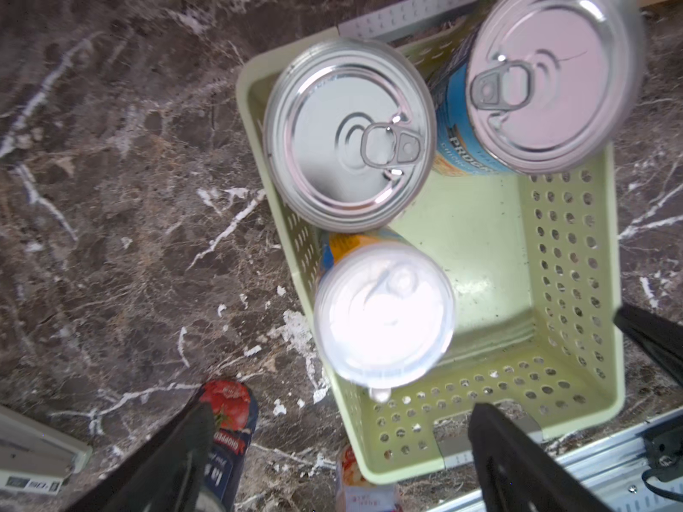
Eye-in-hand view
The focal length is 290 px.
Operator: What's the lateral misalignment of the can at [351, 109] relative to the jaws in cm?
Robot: 0.5 cm right
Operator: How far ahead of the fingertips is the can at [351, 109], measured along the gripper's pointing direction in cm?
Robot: 8.7 cm
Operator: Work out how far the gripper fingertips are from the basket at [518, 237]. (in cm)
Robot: 25.2 cm
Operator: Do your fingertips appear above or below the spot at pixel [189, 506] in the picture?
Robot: above
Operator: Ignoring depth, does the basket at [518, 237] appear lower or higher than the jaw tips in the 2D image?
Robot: higher
